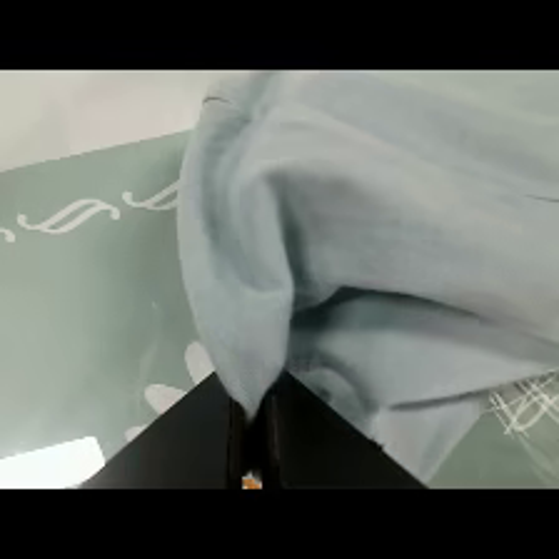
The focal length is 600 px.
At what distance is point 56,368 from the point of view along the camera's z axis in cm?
21.6

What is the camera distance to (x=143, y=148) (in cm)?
18.9

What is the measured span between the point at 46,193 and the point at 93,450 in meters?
0.101

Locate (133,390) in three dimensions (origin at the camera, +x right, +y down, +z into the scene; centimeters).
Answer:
(-4.7, 3.8, 22.2)

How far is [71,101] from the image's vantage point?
0.181 metres

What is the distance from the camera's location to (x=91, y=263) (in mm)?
202

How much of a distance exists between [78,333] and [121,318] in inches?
0.64

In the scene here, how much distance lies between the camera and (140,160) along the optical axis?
0.623 ft

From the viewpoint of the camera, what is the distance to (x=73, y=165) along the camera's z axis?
18.9 centimetres

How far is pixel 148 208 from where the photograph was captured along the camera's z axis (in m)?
0.197

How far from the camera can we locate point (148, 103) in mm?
183

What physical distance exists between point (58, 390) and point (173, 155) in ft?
0.317

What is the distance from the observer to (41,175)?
189mm

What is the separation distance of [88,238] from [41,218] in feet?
0.053

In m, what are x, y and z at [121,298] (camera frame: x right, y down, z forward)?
(-0.048, 0.003, 0.208)

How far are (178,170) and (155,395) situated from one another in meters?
0.085

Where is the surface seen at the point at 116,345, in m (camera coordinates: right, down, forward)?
(-0.052, 0.020, 0.215)

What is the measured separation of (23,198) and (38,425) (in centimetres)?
8.7
